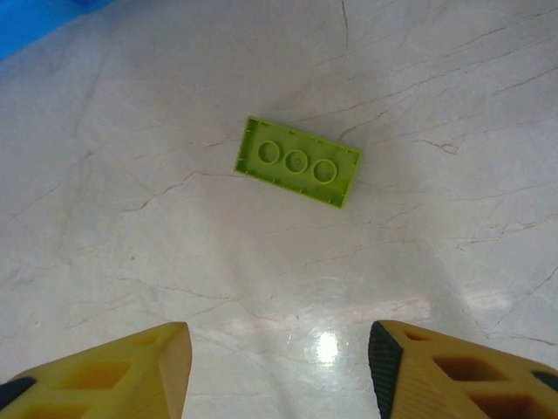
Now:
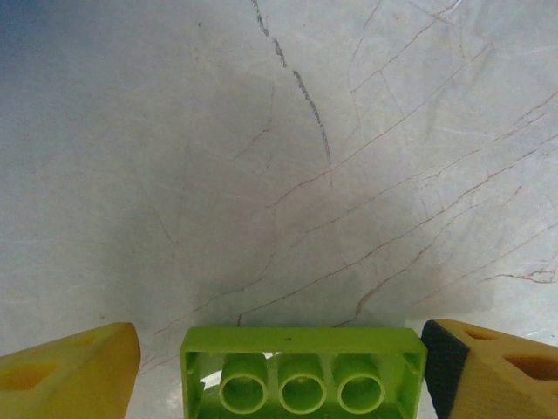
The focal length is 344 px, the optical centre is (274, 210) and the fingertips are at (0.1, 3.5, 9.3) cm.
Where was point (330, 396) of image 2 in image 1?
[308, 167]
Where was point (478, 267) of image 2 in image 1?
[412, 131]
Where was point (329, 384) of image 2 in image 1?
[309, 160]
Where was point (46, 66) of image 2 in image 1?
out of view
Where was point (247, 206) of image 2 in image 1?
[301, 64]
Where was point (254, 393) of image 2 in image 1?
[273, 155]
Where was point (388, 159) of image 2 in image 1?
[377, 55]
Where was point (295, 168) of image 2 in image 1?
[328, 50]
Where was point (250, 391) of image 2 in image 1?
[272, 154]
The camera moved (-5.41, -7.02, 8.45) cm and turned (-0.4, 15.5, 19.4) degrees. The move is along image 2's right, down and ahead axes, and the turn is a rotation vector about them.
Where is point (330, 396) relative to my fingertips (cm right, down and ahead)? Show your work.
Same point in image 1: (308, 167)
Lens distortion: small
Corrected for the turn = (308, 167) rotated by (0.4, -15.5, -19.4) degrees = (199, 171)
Disparity in y = 171 - 396 = -225 px
Pixels from centre = 171 - 210 = -39 px
Depth = (focal length * move down - pixels from centre * move ahead) / disparity = (344 * (-7.02) - (-39) * 8.45) / (-225) = (-2414.88 - (-329.55)) / (-225) = -2085.33 / (-225) = 9.3 cm
Right of the camera = (x - centre x) * depth / focal length = (330 - 274) * 9.3 / 344 = 1.5 cm
Down from the camera = (y - centre y) * depth / focal length = (396 - 210) * 9.3 / 344 = 5.0 cm
Offset = (right, down, depth) - fingertips = (1.5, 5.0, 9.3) - (0.1, 3.5, 9.3) = (1.4, 1.5, 0.0) cm
Between the fingers? maybe
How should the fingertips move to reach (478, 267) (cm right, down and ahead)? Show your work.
Same point in image 1: (412, 131)
Lens distortion: small
Corrected for the turn = (412, 131) rotated by (0.4, -15.5, -19.4) degrees = (282, 109)
Disparity in x = 282 - 478 = -196 px
Pixels from centre = 282 - 274 = 8 px
Depth = (focal length * move right - pixels from centre * move ahead) / disparity = (344 * (-5.41) - 8 * 8.45) / (-196) = (-1861.04 - 67.6) / (-196) = -1928.64 / (-196) = 9.8 cm
Right of the camera = (x - centre x) * depth / focal length = (478 - 274) * 9.8 / 344 = 5.8 cm
Down from the camera = (y - centre y) * depth / focal length = (267 - 210) * 9.8 / 344 = 1.6 cm
Offset = (right, down, depth) - fingertips = (5.8, 1.6, 9.8) - (0.1, 3.5, 9.3) = (5.7, -1.9, 0.5) cm
Between the fingers? no
